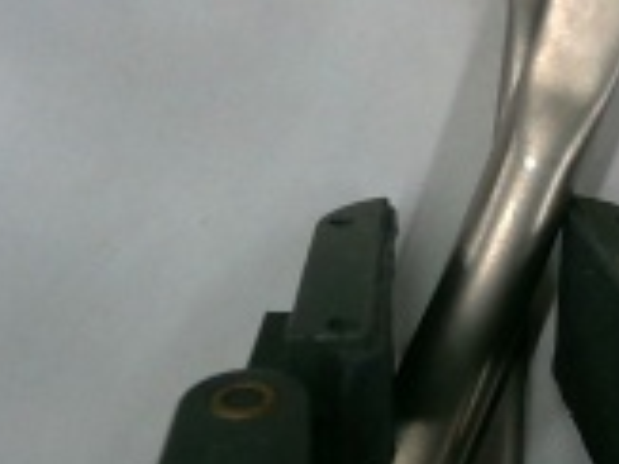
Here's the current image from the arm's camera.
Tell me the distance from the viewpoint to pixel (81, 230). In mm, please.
123 millimetres

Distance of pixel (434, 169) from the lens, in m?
0.113 metres

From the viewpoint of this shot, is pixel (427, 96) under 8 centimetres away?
nope

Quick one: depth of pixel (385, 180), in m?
0.114 metres

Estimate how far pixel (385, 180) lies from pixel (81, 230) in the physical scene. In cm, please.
4.4 centimetres

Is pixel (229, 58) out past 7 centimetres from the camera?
yep

